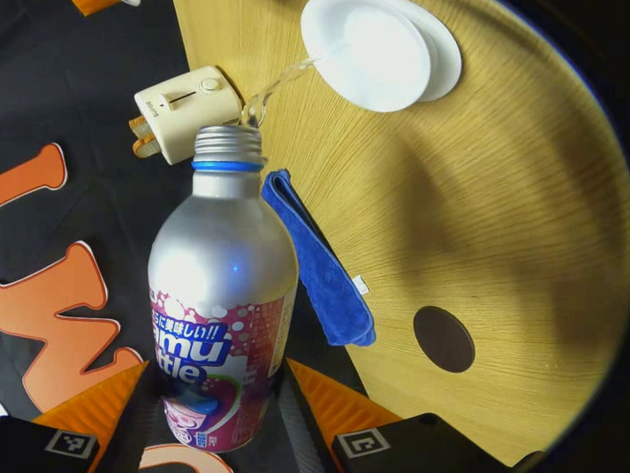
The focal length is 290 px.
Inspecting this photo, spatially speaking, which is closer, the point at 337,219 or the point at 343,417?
the point at 343,417

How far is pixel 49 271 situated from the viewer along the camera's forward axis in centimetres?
35.4

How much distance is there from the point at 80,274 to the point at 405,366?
1.948 feet

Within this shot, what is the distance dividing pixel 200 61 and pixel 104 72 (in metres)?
0.246

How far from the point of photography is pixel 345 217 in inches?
14.03

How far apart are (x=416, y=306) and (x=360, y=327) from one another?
0.136 meters

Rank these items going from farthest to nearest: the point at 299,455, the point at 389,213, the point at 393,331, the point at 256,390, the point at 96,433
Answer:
the point at 393,331 → the point at 389,213 → the point at 256,390 → the point at 299,455 → the point at 96,433

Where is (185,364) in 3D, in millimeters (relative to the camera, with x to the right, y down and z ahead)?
(-45, 56, 88)

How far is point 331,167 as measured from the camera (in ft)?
1.065

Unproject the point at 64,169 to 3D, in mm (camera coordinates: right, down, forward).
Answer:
(-490, -175, 393)

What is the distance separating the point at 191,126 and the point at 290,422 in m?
0.431

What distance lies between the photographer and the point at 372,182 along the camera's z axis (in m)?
0.281

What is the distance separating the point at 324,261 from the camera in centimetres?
43.5

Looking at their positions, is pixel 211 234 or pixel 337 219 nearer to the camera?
pixel 211 234

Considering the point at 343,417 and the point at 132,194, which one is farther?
the point at 132,194

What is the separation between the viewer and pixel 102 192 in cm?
42.5

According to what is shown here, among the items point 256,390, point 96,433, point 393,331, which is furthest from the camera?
point 393,331

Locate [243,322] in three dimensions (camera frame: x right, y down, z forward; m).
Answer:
(-0.023, 0.033, 0.090)

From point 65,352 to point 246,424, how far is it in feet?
1.617

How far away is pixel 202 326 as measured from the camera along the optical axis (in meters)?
0.085

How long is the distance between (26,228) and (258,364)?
56.9cm

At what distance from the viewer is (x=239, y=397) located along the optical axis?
99 millimetres

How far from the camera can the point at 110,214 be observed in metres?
0.419
